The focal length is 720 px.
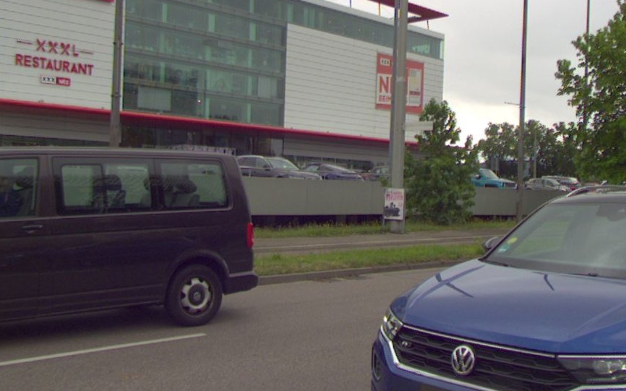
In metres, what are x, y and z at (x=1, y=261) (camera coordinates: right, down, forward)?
(-2.93, 0.59, 6.63)

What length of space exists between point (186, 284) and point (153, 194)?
104 cm

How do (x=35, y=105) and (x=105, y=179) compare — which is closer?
(x=105, y=179)

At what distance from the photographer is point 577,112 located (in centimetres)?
3433

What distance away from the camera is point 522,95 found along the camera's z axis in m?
25.9

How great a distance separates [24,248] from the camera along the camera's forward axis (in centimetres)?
679

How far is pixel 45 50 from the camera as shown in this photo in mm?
72291

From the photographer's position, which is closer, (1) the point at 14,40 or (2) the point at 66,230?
(2) the point at 66,230

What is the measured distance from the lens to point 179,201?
332 inches

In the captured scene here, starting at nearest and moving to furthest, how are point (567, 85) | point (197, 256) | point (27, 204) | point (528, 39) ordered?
point (27, 204)
point (197, 256)
point (528, 39)
point (567, 85)

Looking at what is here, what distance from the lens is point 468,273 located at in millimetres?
4202

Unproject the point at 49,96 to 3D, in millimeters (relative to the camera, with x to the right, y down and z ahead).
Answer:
(-27206, -9767, 72801)

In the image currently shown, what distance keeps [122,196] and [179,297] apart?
4.02 feet

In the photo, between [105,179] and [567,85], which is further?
[567,85]

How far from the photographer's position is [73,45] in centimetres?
7453

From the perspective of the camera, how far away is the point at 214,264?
836cm

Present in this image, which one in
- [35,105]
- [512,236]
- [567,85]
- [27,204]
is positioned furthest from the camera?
[35,105]

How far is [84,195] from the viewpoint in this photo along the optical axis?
7.21 metres

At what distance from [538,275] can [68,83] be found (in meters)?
75.9

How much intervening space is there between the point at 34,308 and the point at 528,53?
22562 mm

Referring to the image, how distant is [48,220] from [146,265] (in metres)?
1.13

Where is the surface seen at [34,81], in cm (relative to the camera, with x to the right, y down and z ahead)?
(-2833, -1112, 7168)

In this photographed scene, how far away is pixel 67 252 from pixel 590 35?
1292 inches
